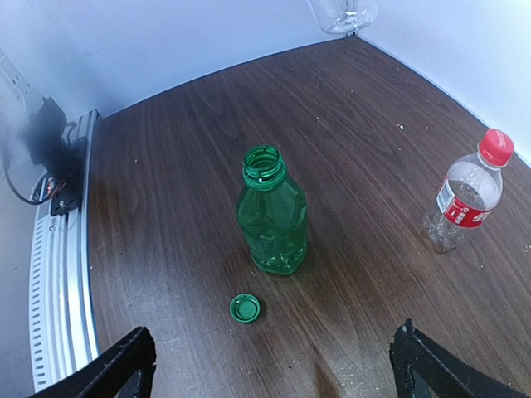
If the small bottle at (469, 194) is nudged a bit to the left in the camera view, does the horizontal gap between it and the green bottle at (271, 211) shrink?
yes
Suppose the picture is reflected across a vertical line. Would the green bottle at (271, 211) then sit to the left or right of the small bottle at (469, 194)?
right
